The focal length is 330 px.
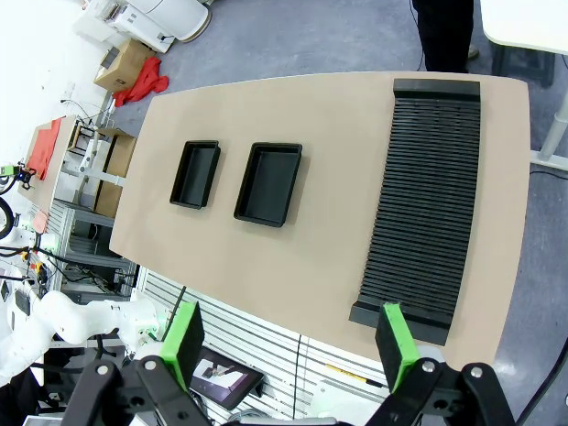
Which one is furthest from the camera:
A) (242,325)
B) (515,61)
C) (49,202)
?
(49,202)

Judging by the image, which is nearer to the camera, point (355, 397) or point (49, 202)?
point (355, 397)

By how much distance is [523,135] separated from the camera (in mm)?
493

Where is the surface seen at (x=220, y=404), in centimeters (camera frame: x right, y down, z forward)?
(-16.2, 48.4, 72.1)

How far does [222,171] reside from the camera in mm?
857

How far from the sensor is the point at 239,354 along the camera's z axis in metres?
0.872

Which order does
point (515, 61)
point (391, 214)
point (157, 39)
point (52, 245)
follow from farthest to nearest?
point (157, 39) → point (52, 245) → point (515, 61) → point (391, 214)

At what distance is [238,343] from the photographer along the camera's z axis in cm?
88.3

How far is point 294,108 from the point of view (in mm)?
777

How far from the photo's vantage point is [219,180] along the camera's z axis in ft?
2.810

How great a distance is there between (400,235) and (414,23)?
65.04 inches

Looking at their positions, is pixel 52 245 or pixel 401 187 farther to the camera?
pixel 52 245

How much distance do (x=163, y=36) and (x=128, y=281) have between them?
2.242 m

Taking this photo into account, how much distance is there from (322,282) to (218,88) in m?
0.664

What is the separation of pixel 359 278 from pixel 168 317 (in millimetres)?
729

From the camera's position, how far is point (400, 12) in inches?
65.10

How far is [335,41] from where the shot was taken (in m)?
1.846

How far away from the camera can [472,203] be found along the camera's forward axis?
20.05 inches

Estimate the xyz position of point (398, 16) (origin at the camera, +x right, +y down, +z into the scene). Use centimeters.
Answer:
(69.1, -119.6, 166.0)

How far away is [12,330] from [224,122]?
2.778 meters

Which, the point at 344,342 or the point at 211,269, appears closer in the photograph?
the point at 344,342

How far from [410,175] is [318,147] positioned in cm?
22.6

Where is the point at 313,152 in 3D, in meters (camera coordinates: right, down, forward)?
(0.067, -0.136, 0.724)
